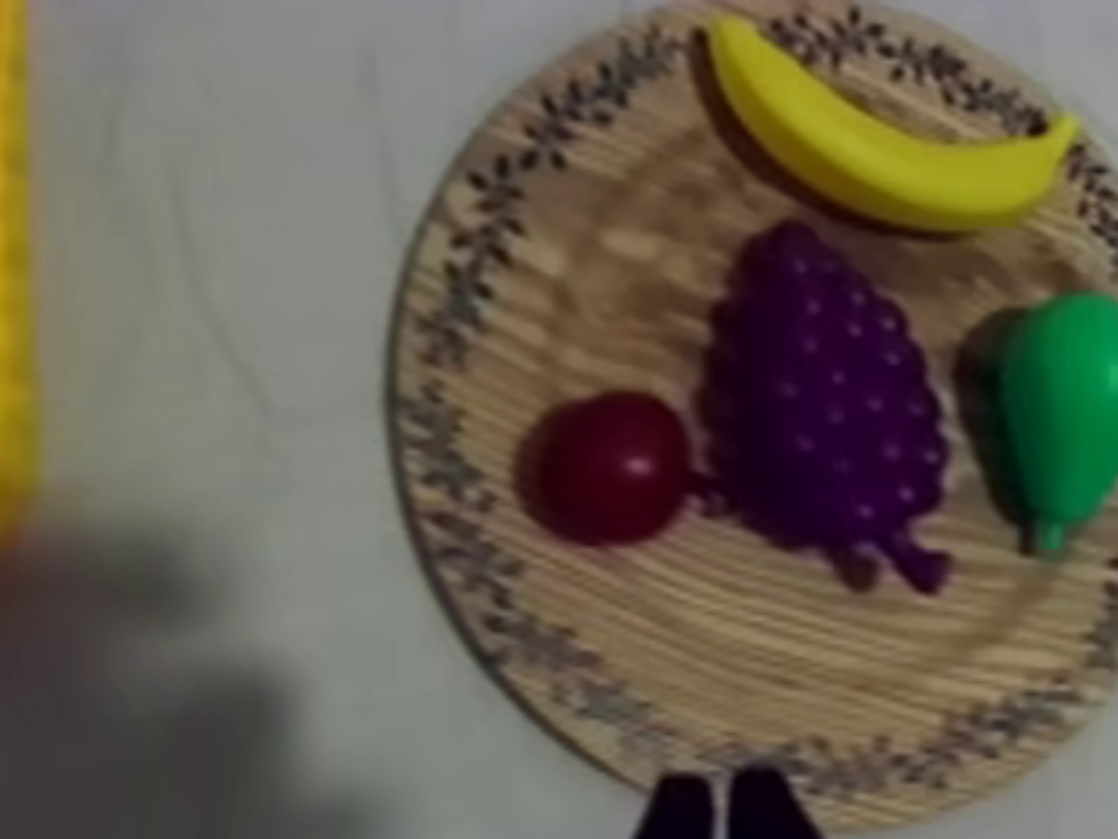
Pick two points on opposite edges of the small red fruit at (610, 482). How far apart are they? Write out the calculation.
Real size ~ 4.8 cm
Endpoints: (589, 400), (626, 545)
Size in pixels = sqrt((626 - 589)**2 + (545 - 400)**2) = 150 px
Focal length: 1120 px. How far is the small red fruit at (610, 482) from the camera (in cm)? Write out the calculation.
Depth = focal length * real size / size in pixels = 1120 * 4.8 / 150 = 35.8 cm
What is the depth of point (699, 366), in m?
0.399
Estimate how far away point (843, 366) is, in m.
0.359
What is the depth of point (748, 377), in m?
0.367
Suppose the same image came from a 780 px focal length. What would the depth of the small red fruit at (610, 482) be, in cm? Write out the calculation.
Depth = focal length * real size / size in pixels = 780 * 4.8 / 150 = 25.0 cm
